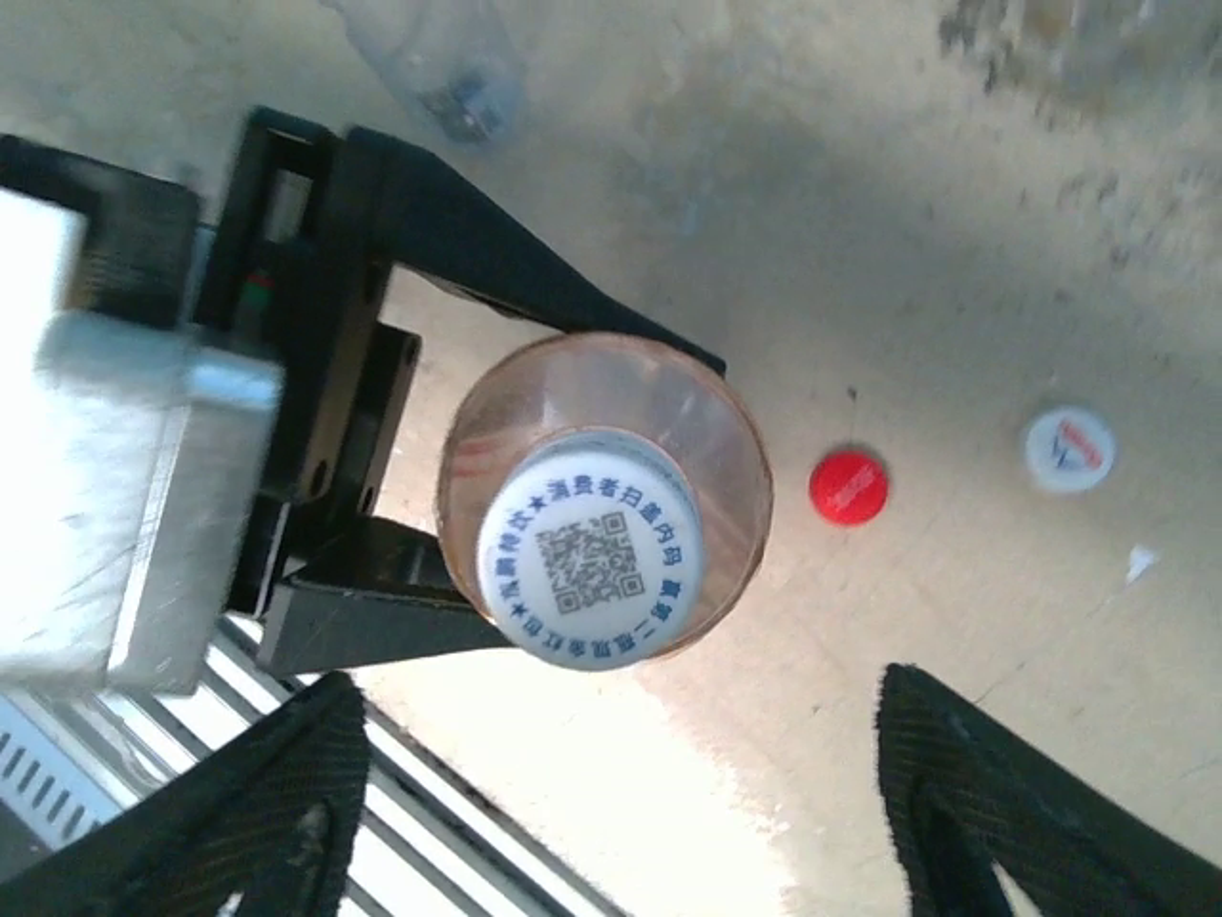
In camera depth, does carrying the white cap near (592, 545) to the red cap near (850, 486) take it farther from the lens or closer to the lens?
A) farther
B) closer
A)
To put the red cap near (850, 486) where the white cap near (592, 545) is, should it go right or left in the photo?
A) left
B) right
A)
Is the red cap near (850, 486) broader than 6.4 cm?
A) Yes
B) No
B)
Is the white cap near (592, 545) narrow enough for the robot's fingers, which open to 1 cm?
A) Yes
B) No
B)
